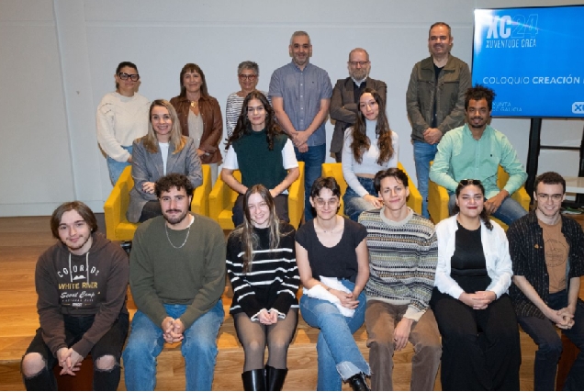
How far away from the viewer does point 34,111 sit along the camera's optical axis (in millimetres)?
5320

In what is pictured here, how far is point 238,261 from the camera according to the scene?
2.99 m

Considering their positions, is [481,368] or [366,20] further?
[366,20]

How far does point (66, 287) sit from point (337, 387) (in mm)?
1504

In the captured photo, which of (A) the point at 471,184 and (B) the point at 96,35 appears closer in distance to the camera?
(A) the point at 471,184

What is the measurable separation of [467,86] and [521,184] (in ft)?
3.06

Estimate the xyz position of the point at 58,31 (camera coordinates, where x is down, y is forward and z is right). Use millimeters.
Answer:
(-1571, 5176, -2233)

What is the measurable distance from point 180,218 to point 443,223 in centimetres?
147

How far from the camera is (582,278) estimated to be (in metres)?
3.90

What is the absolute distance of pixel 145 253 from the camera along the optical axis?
2938 mm

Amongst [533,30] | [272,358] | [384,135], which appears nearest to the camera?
[272,358]

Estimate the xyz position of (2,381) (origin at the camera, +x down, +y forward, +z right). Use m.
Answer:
(1.01, 2.96, -1.58)

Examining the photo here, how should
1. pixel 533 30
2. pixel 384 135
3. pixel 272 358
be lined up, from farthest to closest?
pixel 533 30, pixel 384 135, pixel 272 358

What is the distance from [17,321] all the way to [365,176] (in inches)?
98.1

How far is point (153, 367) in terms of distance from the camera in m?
2.78

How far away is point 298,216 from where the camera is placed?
392cm

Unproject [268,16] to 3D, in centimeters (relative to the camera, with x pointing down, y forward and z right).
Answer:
(-176, 532, -23)

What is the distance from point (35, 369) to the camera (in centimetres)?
262

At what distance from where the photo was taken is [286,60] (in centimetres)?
545

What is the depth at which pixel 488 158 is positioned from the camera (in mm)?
3893

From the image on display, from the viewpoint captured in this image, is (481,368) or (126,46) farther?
(126,46)

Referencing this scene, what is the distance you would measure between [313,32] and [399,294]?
3226mm

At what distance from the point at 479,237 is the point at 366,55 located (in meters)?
1.96
